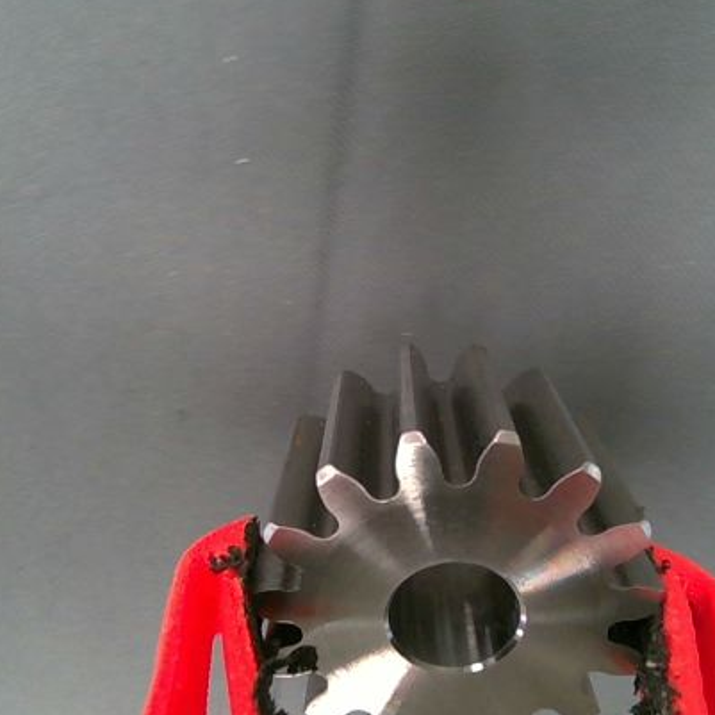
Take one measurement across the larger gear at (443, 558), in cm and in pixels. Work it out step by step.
Physical span ≈ 3.8 cm
Opposite edges: (298, 626), (599, 486)
Span in pixels = √((599 - 298)² + (626 - 486)²) = 332 px
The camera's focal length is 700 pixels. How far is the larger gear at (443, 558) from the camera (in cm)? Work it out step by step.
Depth = focal length × physical span / span in pixels = 700 × 3.8 / 332 = 8.0 cm
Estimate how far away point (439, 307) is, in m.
0.147
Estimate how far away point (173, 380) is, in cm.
15.7
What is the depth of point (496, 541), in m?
0.078
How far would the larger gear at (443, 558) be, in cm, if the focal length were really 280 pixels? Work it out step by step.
Depth = focal length × physical span / span in pixels = 280 × 3.8 / 332 = 3.2 cm
